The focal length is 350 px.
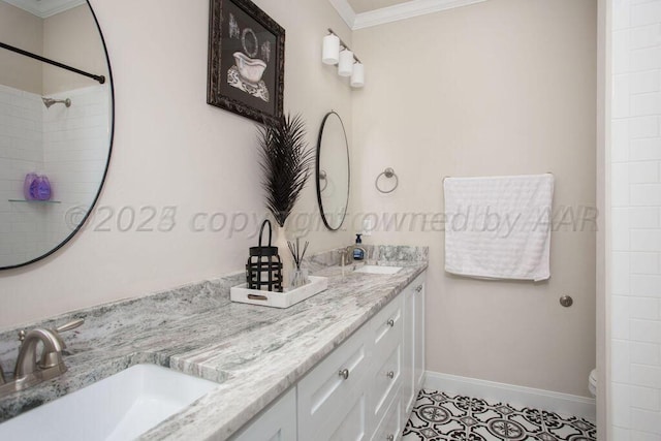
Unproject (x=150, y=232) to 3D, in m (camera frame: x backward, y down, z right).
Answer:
(-1.07, 0.04, -0.56)

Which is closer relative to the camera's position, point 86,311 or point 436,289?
point 86,311

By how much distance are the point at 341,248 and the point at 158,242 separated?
4.61ft

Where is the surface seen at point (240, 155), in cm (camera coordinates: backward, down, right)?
(-146, -27, -38)

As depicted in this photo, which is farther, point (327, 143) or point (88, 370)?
point (327, 143)

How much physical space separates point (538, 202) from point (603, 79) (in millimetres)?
819

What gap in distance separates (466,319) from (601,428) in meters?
0.90

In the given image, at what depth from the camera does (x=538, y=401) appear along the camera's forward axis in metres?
2.14

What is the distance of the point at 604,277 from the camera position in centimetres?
137

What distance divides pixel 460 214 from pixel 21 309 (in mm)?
2158

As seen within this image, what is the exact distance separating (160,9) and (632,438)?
88.1 inches

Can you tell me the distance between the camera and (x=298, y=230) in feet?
6.25

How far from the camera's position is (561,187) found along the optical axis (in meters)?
2.08

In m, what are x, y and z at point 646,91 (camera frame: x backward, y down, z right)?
(-1.28, -0.48, 1.17)

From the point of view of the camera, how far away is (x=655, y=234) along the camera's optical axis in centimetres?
126

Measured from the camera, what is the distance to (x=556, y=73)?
6.84 feet

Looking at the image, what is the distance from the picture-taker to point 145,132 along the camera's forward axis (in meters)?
1.05

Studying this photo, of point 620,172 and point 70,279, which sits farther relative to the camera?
point 620,172

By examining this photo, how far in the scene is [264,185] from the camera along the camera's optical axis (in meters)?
1.60

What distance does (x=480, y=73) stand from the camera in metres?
2.26

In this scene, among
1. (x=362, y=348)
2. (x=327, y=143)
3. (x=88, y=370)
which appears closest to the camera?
(x=88, y=370)

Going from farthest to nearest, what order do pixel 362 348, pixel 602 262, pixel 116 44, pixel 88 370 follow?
pixel 602 262 > pixel 362 348 > pixel 116 44 > pixel 88 370

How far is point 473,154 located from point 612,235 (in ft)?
3.56
